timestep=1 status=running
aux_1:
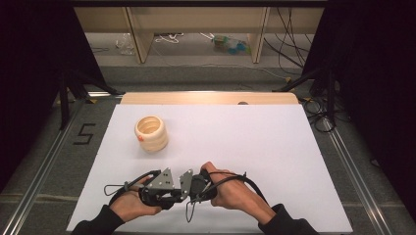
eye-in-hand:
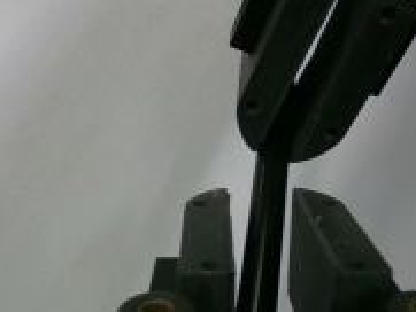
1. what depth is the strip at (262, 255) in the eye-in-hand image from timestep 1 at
86mm.
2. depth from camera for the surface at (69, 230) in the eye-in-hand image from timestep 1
174mm.
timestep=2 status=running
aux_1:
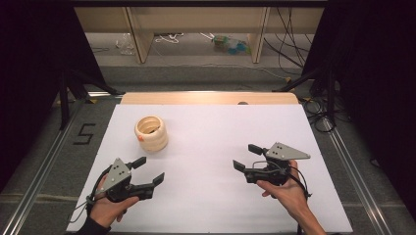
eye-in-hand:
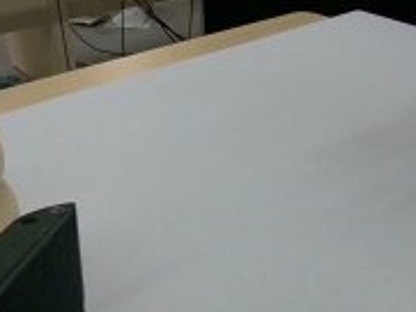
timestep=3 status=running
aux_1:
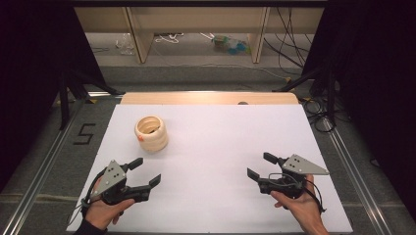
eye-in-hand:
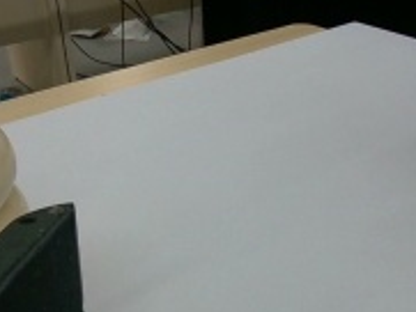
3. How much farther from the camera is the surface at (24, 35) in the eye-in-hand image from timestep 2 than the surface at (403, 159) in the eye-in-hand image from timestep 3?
1679mm.
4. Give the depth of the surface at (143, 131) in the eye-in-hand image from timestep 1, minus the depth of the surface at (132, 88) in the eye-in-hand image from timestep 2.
-287mm.
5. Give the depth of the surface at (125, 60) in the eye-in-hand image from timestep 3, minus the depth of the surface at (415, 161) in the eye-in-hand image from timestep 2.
1752mm.
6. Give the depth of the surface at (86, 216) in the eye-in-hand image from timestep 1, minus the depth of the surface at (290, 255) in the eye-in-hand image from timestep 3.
-122mm.
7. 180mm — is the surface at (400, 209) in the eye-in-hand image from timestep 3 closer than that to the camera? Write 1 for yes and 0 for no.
0
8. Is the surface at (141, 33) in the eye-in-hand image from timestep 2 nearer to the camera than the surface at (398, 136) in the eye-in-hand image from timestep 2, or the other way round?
The surface at (398, 136) in the eye-in-hand image from timestep 2.
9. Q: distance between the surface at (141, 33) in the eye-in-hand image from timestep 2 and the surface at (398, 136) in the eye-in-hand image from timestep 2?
1819mm.
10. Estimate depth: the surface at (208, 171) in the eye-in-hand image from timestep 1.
187mm.
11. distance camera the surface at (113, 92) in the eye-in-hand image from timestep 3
506mm.
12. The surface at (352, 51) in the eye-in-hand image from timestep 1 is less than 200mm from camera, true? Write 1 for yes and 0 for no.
1
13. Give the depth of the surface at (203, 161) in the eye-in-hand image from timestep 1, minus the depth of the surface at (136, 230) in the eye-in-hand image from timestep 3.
-131mm.
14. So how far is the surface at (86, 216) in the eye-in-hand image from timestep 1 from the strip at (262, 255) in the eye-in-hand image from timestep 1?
105mm.
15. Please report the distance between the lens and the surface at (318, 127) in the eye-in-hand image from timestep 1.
110mm.
